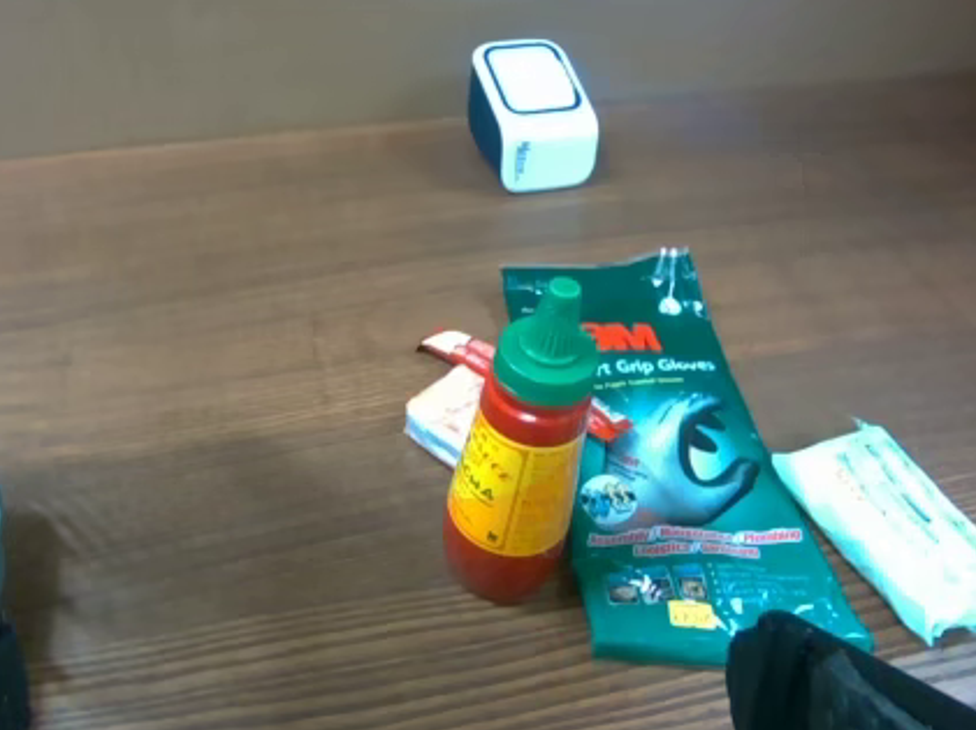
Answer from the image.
Which of the green lid or the packet at pixel x=947, y=578 has the larger y coordinate if y increases downward in the image?
Answer: the packet
To shift a digital zoom from framing the packet at pixel x=947, y=578 to framing the sauce bottle at pixel x=513, y=487, which horizontal direction must the view pan in the image, right or left?
Answer: left
If a cursor that belongs on the packet at pixel x=947, y=578 sat on the green lid instead, which way would it be off, left or right?
Answer: left
If the gripper must avoid moving toward the green lid, should it shift right or left in the camera image?
Answer: left
